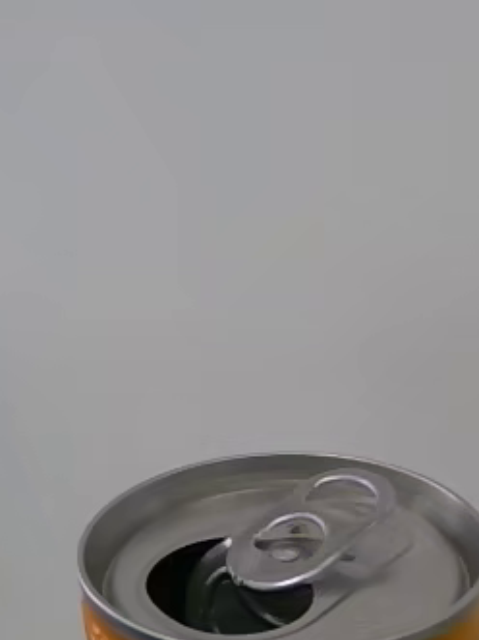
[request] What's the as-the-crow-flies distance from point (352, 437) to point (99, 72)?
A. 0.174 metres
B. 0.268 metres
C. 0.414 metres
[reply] B
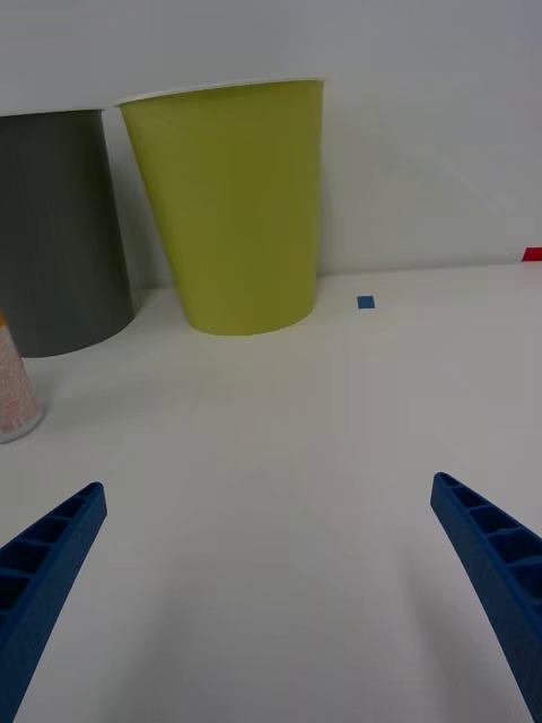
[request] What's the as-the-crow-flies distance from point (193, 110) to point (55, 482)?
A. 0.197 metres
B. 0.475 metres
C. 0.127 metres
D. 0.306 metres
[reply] D
